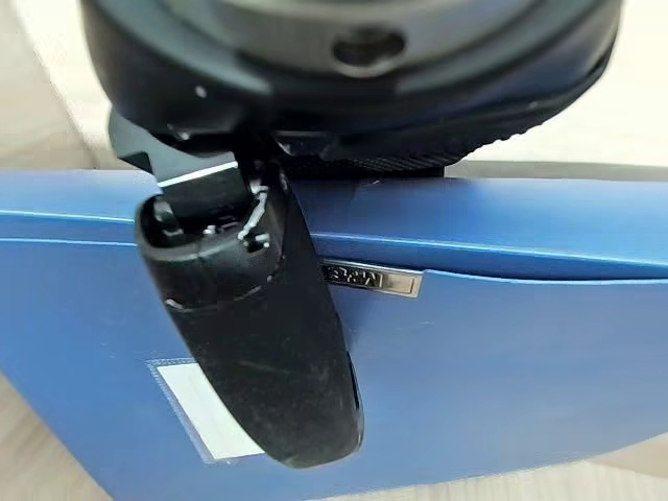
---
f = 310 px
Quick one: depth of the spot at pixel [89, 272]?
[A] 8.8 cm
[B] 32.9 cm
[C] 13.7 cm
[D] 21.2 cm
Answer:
[A]
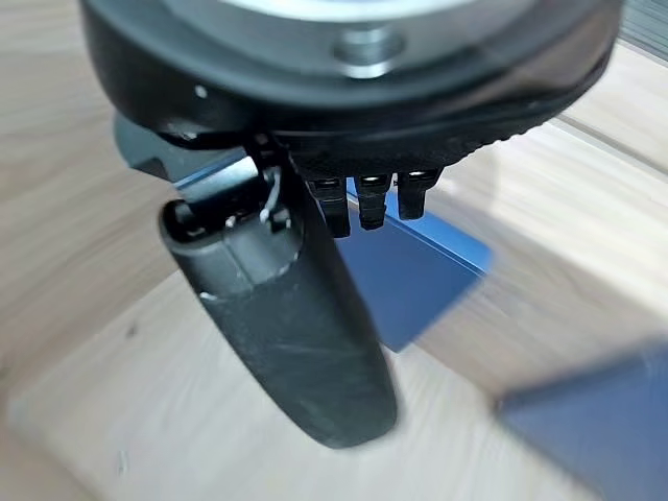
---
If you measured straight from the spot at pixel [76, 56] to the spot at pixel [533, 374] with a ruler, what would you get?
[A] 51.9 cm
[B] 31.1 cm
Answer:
[A]
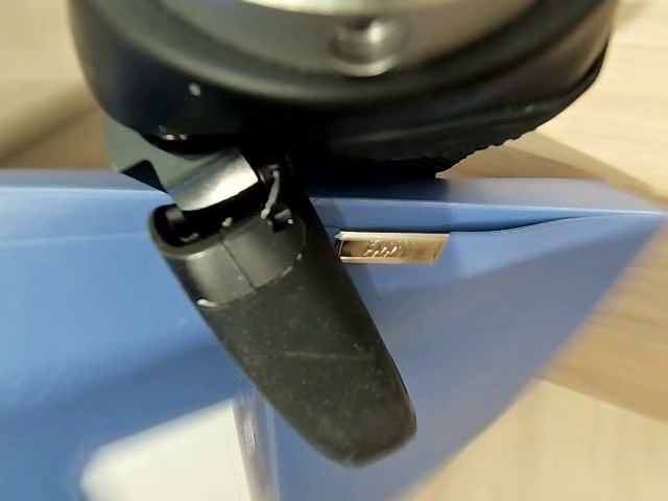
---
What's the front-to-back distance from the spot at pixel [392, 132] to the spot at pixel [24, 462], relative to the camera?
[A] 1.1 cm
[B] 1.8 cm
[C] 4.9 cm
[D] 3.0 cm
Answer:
[D]
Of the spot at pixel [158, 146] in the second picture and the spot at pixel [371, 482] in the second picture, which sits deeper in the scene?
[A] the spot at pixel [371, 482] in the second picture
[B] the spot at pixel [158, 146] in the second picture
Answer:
[A]
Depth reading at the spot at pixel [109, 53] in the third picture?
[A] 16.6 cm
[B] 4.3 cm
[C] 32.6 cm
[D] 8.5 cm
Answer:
[B]
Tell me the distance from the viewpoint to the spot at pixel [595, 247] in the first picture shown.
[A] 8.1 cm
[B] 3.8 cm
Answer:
[A]
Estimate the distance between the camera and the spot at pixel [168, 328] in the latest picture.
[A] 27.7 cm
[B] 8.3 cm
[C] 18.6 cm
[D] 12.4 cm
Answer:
[B]
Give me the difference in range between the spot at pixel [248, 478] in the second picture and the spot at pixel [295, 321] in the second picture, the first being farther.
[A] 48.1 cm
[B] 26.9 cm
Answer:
[B]
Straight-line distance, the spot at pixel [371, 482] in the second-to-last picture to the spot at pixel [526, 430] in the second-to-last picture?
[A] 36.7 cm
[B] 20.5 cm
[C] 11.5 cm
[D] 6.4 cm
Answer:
[B]
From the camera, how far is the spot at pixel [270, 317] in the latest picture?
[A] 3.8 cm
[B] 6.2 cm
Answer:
[B]
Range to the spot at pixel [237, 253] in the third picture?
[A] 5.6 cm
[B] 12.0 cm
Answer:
[A]
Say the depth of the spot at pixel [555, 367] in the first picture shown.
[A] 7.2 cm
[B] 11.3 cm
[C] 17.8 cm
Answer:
[B]
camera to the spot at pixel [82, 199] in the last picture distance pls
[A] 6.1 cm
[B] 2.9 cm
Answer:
[A]
